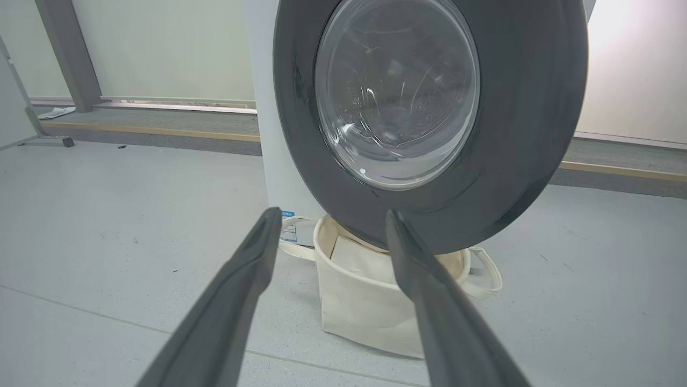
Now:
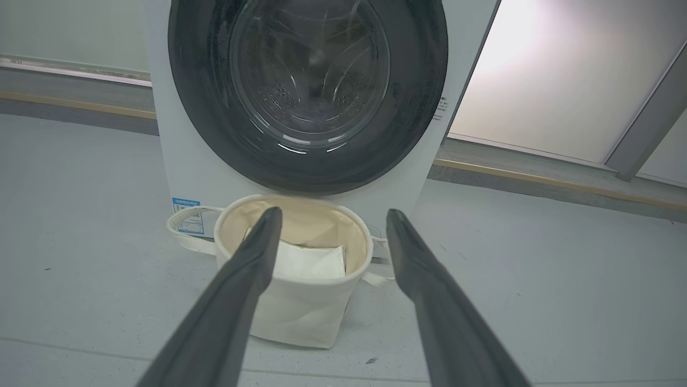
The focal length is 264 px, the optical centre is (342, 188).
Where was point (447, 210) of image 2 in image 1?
[544, 214]
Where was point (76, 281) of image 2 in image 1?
[197, 282]
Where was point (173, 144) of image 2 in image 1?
[271, 162]
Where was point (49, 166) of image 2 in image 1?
[169, 187]
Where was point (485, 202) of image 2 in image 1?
[591, 204]
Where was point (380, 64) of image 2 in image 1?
[463, 64]
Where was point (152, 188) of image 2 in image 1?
[249, 202]
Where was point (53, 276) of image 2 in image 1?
[180, 277]
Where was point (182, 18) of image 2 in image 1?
[277, 51]
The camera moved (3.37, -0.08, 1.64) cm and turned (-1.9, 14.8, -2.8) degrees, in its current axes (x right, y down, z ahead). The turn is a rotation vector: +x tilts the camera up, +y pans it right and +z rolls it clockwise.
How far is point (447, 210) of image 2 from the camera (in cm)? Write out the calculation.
Same point in image 1: (544, 214)
Lens distortion: small
With the camera's turn undone = (544, 214) rotated by (1.9, -14.8, 2.8) degrees = (451, 209)
Shift in x = 451 - 447 = 4 px, too small to triangulate
Estimated depth ≈ 113.0 cm
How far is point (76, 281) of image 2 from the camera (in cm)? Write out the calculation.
Same point in image 1: (197, 282)
Lens distortion: too large to triangulate
Estimated depth ≈ 56.1 cm
